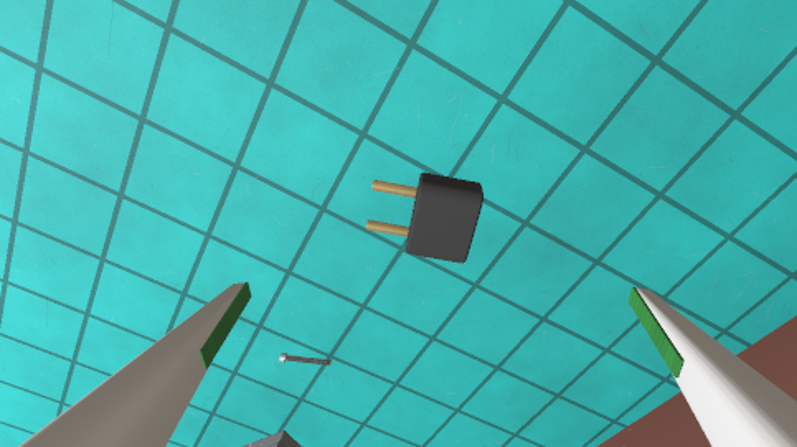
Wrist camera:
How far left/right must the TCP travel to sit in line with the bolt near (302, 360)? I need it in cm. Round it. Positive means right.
-7
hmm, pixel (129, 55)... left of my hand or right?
left
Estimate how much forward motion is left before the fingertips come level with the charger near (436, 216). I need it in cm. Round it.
5
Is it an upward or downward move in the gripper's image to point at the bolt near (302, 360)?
down
